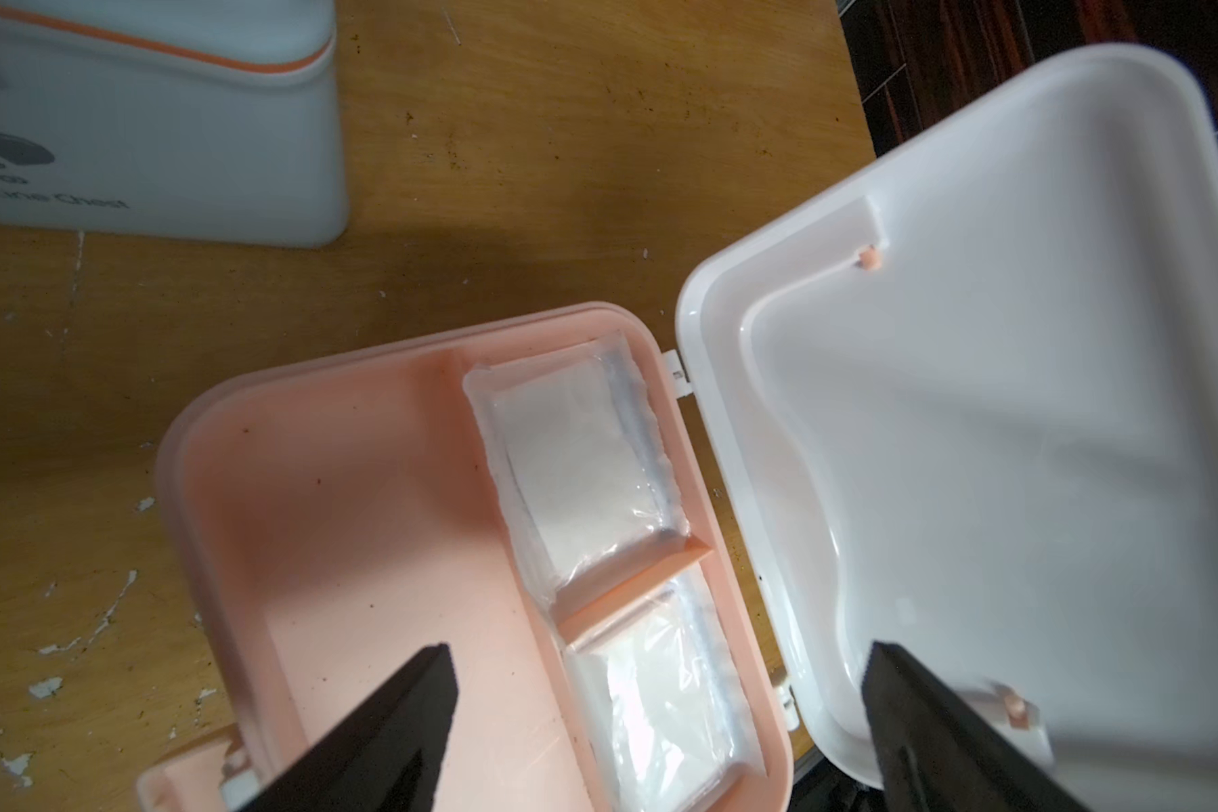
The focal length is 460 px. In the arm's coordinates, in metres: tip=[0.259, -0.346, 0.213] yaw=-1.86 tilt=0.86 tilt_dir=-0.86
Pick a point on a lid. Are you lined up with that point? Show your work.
Lid: at (994, 418)
Going straight down, the gripper lands at: (521, 603)
Offset right in the picture ≈ 0.118 m
Offset up in the picture ≈ 0.058 m
Picture right, in the arm's axes = (cos(yaw), sin(yaw)) = (cos(-1.86), sin(-1.86)) = (-0.285, -0.958)
Picture up, in the arm's axes = (-sin(yaw), cos(yaw)) = (0.958, -0.285)
Move = offset right × picture right + offset up × picture up = 0.118 × (-0.285, -0.958) + 0.058 × (0.958, -0.285) = (0.022, -0.130) m
Goal = tip + move = (0.259, -0.346) + (0.022, -0.130) = (0.281, -0.476) m
Distance to move = √(0.022² + (-0.130)²) = 0.132 m
Lined up (within 0.02 m)? 0.132 ≥ 0.02, so no
